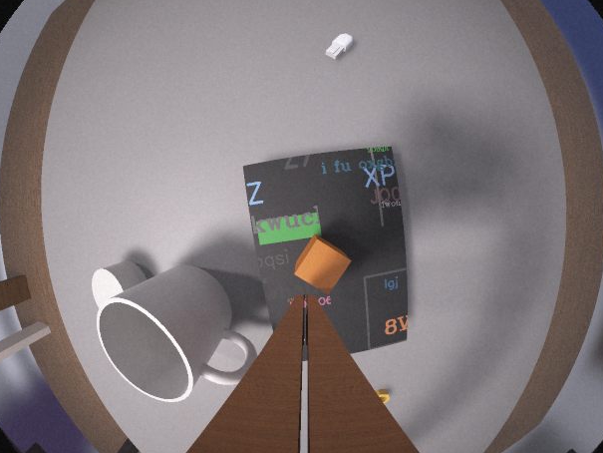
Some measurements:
Query: What is the distance between the camera and the block seen at 321,263?
Result: about 13.7cm
Query: I need to know if point 520,223 is closer than 10cm to the camera.
Result: no
Query: Need to know the nearer one: the mug seen at 183,319 or the cylinder seen at 116,280.
Result: the mug
Query: I'd like to know the distance between the cylinder seen at 116,280 and the book seen at 348,221.
Result: about 21.8cm
Query: The block seen at 321,263 is how far from the mug seen at 183,319?
Result: about 9.8cm
Query: Which has more distance from the camera: point 470,343 or point 266,16?
Result: point 470,343
Query: How much distance separates the camera from the plug seen at 339,45?
Result: about 17.0cm
Query: how far between the nut seen at 383,393 and the plug seen at 339,45
Result: about 37.7cm
